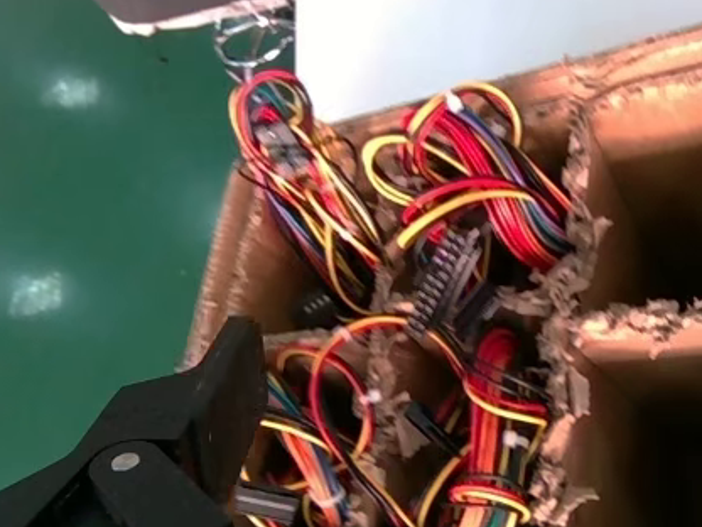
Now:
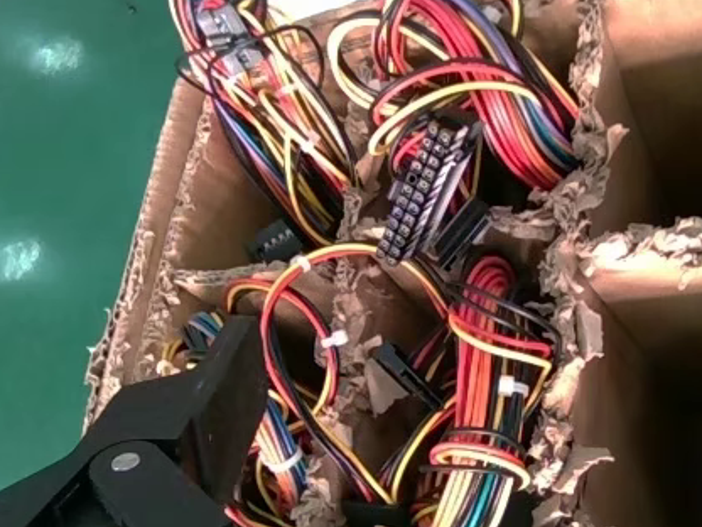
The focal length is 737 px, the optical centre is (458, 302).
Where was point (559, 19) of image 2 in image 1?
[554, 127]
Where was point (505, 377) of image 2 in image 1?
[509, 432]
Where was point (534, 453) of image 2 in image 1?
[533, 492]
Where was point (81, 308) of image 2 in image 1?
[113, 344]
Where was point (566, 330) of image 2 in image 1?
[559, 392]
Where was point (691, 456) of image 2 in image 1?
[682, 491]
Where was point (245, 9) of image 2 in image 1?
[296, 125]
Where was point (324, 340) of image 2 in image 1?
[362, 397]
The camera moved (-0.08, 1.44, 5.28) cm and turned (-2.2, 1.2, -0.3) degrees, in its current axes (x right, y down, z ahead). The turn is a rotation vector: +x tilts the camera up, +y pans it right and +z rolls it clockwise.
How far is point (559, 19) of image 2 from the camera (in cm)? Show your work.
Same point in image 1: (554, 127)
Lens distortion: small
Corrected for the turn = (554, 127) rotated by (2.2, -1.2, 0.3) degrees = (540, 98)
Parallax in y = 98 - 19 = 79 px
Pixels from centre = 98 - 302 = -204 px
Depth = (focal length · move down - pixels from centre · move ahead) / parallax = (737 · 1.44 - (-204) · 5.28) / 79 = (1061.28 - (-1077.12)) / 79 = 2138.4 / 79 = 27.1 cm
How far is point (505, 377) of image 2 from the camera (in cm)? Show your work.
Same point in image 1: (509, 432)
Lens distortion: small
Corrected for the turn = (509, 432) rotated by (2.2, -1.2, 0.3) degrees = (493, 403)
Parallax in y = 403 - 377 = 26 px
Pixels from centre = 403 - 302 = 101 px
Depth = (focal length · move down - pixels from centre · move ahead) / parallax = (737 · 1.44 - 101 · 5.28) / 26 = (1061.28 - 533.28) / 26 = 528 / 26 = 20.3 cm
